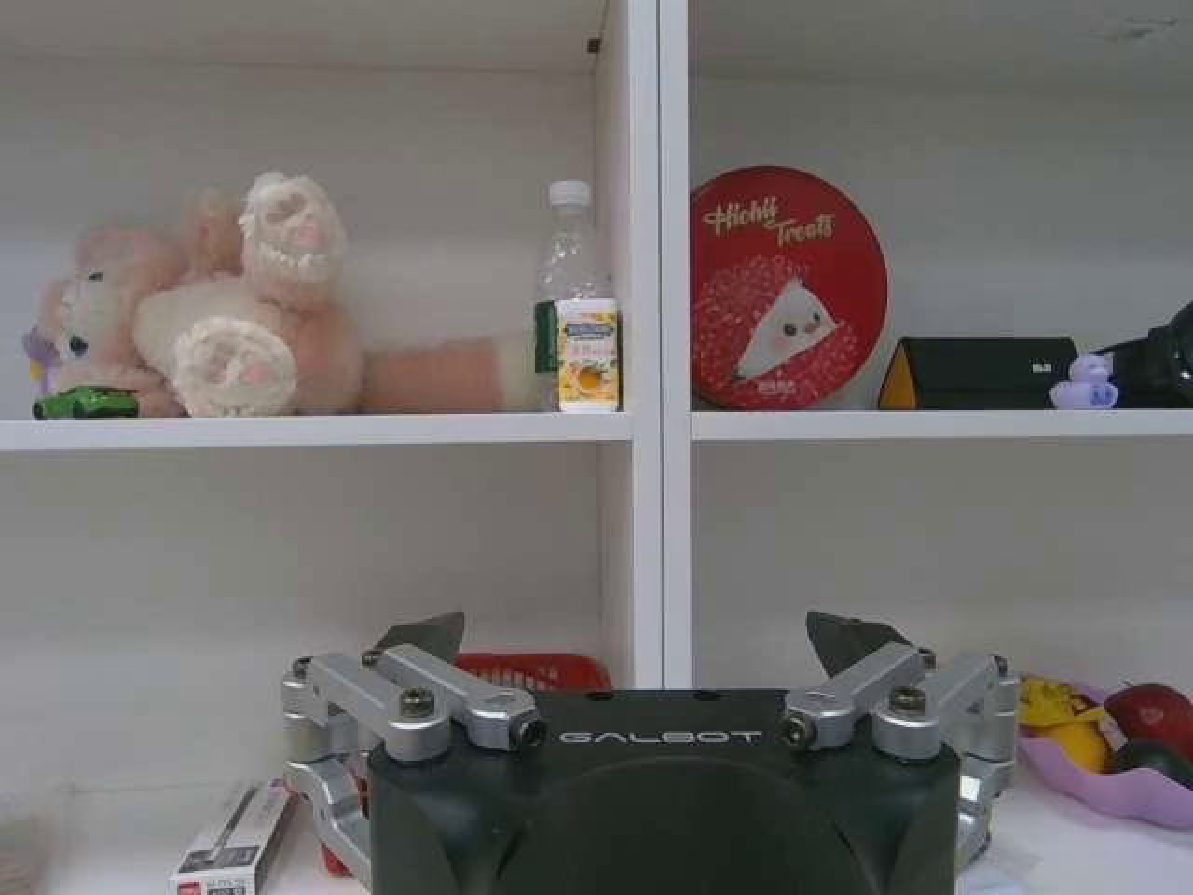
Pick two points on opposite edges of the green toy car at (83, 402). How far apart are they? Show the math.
Actual size ≈ 7.6 cm
Opposite edges: (34, 402), (138, 402)
Size in pixels = 138 − 34 = 104 px
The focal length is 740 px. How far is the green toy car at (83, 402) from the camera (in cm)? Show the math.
Depth = focal length × actual size / size in pixels = 740 × 7.6 / 104 = 54.1 cm
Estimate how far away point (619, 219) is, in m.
0.516
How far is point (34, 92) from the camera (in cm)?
64.1
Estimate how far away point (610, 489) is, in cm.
62.0
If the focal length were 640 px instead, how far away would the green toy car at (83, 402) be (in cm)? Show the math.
Depth = focal length × actual size / size in pixels = 640 × 7.6 / 104 = 46.8 cm
